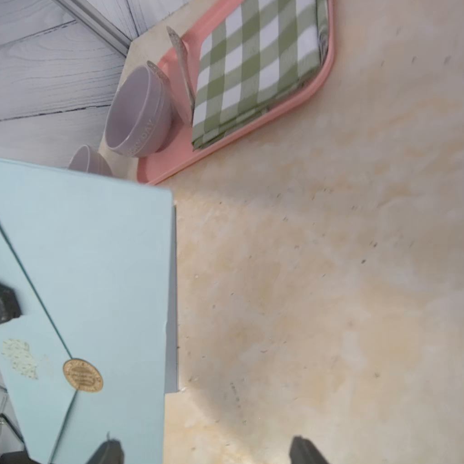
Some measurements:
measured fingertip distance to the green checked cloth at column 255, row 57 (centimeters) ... 36
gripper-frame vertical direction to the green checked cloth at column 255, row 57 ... up
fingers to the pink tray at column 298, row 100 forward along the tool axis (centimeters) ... 25
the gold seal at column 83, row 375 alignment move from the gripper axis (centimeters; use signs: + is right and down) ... -7, 3
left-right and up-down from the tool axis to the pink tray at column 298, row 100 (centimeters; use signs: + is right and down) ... 8, -9
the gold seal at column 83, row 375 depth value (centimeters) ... 17
